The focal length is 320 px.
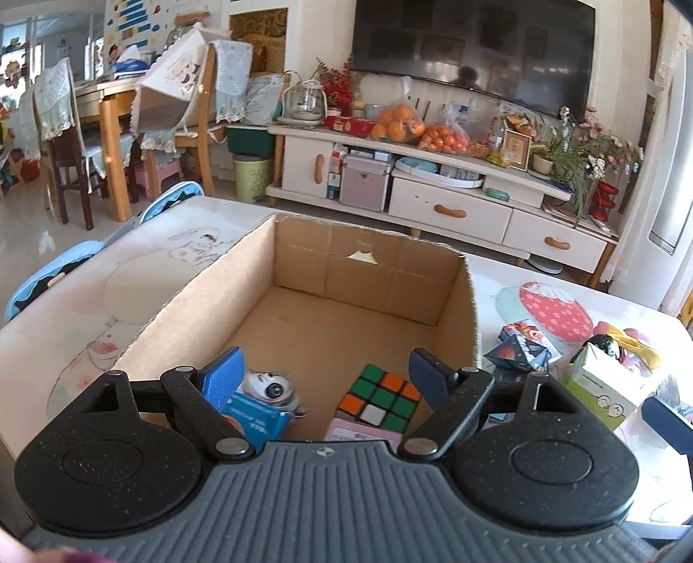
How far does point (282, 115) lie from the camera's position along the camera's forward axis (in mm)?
1497

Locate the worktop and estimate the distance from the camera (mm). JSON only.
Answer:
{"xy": [511, 282], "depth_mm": 425}

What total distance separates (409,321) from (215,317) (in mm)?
203

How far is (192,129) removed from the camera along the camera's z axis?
1366 millimetres

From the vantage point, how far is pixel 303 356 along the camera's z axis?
0.293 meters

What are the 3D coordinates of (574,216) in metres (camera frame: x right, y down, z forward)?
(1.078, -0.315, 1.087)

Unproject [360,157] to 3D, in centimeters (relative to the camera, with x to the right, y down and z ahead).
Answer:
(12.2, -54.0, 125.1)

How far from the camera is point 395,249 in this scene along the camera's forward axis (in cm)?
31.1

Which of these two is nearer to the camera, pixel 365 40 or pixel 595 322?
pixel 595 322

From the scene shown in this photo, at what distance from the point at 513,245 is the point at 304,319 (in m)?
1.213

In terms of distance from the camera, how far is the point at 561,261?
115.4cm

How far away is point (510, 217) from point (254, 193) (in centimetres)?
129.0

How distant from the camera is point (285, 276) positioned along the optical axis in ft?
1.187

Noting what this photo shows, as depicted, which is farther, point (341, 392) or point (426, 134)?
point (426, 134)

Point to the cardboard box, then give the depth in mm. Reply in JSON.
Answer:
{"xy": [368, 277], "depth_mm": 334}

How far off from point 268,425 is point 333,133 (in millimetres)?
1313

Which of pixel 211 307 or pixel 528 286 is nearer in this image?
pixel 211 307

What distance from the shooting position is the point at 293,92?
4.690ft

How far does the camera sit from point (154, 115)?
1.228 meters

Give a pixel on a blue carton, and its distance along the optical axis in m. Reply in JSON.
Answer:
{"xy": [256, 418], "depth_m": 0.213}
